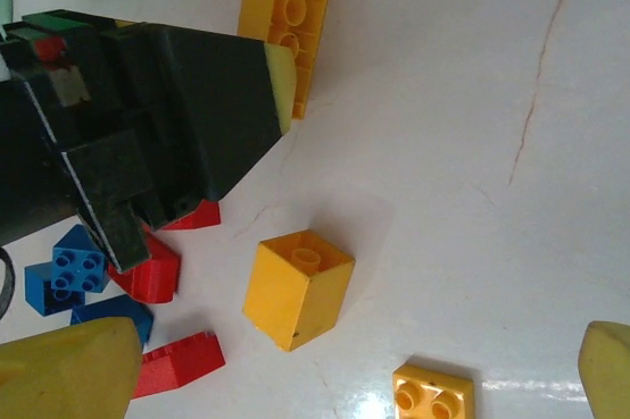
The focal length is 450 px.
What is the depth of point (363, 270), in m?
0.200
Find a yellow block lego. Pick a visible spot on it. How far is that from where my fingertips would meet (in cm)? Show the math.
Where the fingertips would meet: pixel (360, 341), depth ~ 9.4 cm
Yellow block lego: pixel (301, 273), depth ~ 18.0 cm
Ahead = object depth - fingertip depth = 18.0 - 9.4 = 8.6 cm
Right of the fingertips ~ -2.2 cm
Down from the fingertips ~ 0.3 cm
Straight-line distance = sqrt(ahead**2 + right**2 + down**2) = sqrt(8.6**2 + (-2.2)**2 + 0.3**2) = 8.9 cm
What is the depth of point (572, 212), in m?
0.147
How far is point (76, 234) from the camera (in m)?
0.307
